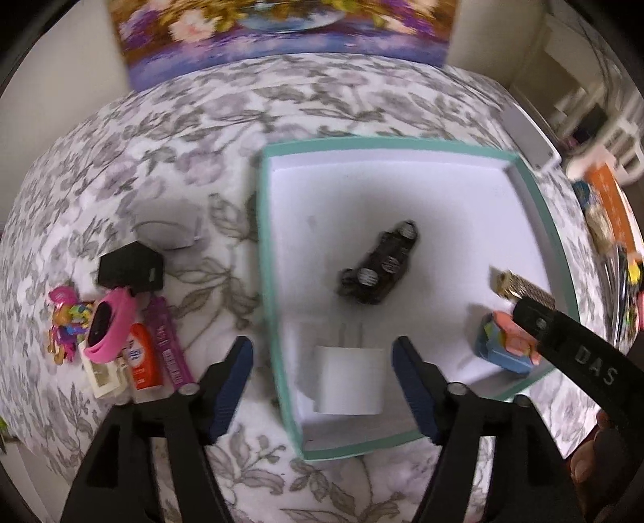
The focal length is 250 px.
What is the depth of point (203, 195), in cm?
20.1
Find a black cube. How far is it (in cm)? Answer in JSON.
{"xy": [130, 270], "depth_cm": 13.9}
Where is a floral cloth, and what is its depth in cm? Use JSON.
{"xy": [161, 132], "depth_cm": 21.6}
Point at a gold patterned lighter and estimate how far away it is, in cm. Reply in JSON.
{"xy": [519, 286], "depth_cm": 16.4}
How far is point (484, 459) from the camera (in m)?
0.138
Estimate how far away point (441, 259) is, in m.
0.186
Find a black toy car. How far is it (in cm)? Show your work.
Location: (378, 266)
Opposite edges: (370, 252), (398, 281)
Size in the image = sqrt((398 - 370)**2 + (281 - 252)**2) = 40 px
Actual size ~ 2.6 cm
Depth = focal length * actual size / size in the image = 250 * 2.6 / 40 = 16.2 cm
